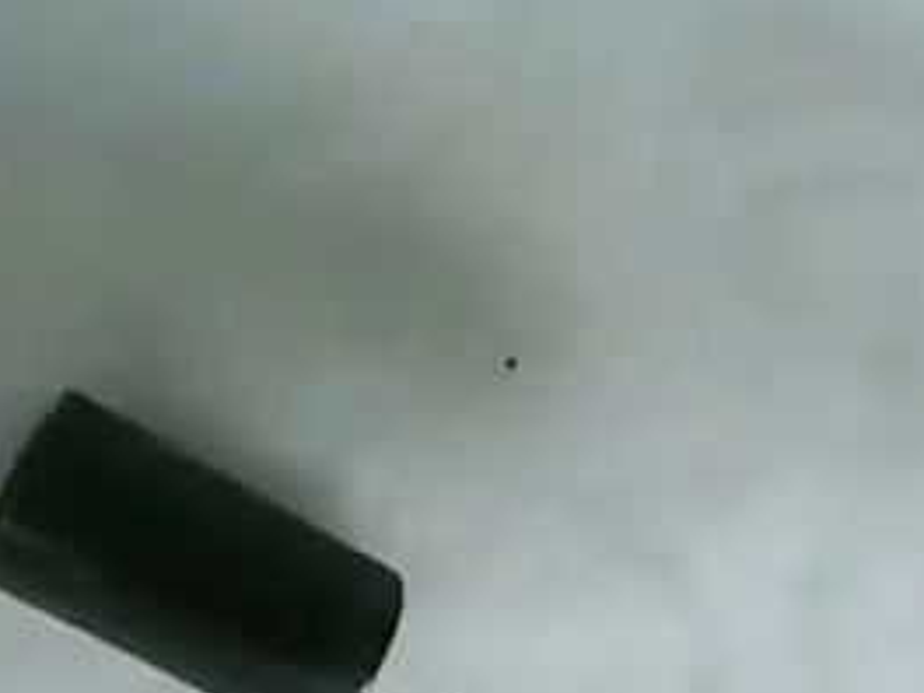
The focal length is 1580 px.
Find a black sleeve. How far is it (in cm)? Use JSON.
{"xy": [190, 568], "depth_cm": 12.7}
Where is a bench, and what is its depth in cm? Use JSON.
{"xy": [558, 78], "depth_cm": 14.6}
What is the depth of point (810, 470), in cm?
16.0
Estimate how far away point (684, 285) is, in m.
0.153
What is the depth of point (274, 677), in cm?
13.1
